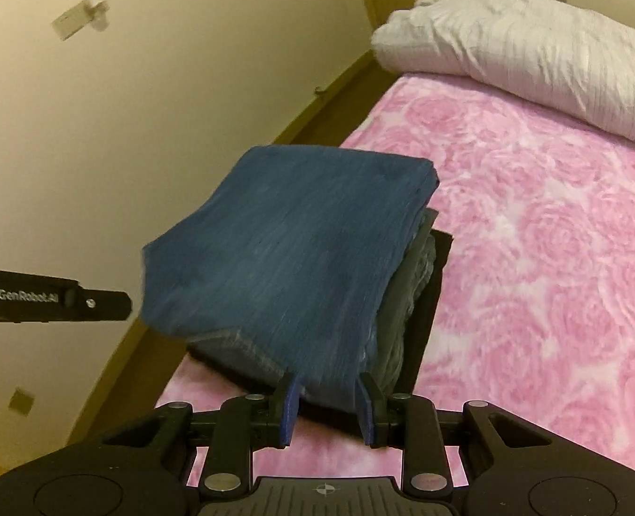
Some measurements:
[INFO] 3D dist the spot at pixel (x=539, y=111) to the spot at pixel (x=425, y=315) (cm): 52.8
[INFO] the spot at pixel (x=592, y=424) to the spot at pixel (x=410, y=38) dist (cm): 78.5
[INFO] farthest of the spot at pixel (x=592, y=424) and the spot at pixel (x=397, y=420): spot at pixel (x=592, y=424)
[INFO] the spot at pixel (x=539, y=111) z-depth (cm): 56.5
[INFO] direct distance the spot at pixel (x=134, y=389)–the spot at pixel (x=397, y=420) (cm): 137.5
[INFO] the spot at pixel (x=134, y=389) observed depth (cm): 115.7
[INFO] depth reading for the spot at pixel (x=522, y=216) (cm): 44.6
